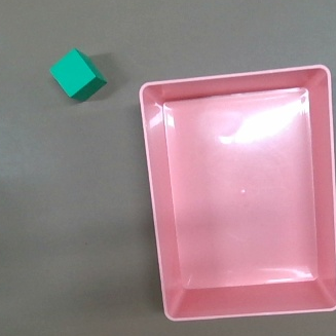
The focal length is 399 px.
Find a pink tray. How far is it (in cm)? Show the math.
Position in the image: (240, 304)
Opposite edges: (234, 75), (252, 315)
Size in pixels = √((252 − 234)² + (315 − 75)²) = 241 px
True size ≈ 32.4 cm
Depth = focal length × true size / size in pixels = 399 × 32.4 / 241 = 53.6 cm
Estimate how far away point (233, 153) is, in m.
0.608
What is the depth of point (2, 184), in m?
0.640
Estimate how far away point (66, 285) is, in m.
0.663
